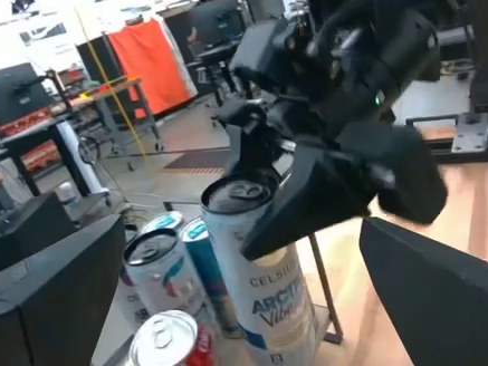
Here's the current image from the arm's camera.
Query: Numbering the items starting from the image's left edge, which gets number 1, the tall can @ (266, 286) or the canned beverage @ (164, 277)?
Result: the canned beverage
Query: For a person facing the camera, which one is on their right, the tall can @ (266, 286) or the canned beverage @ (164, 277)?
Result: the canned beverage
